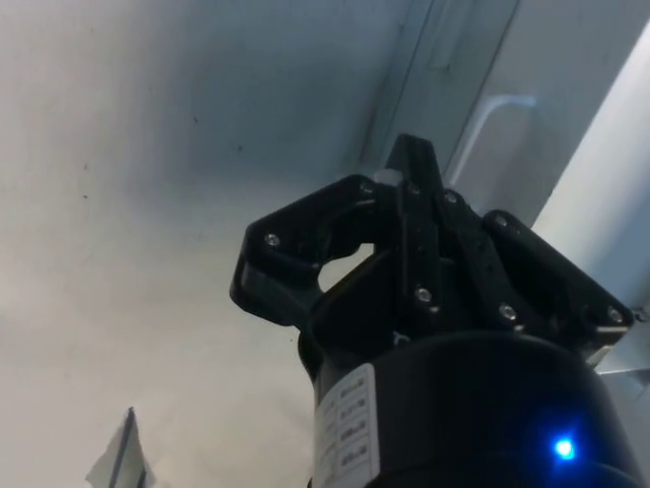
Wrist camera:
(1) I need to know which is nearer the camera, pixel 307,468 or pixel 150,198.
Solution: pixel 150,198
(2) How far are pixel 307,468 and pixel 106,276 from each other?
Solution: 69.7 centimeters
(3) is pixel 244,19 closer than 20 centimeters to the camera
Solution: no
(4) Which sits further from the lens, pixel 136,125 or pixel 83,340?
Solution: pixel 83,340
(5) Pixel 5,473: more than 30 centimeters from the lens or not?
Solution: yes
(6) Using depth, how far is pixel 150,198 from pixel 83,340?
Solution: 14.8 centimeters
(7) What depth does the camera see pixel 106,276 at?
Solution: 50.8 centimeters
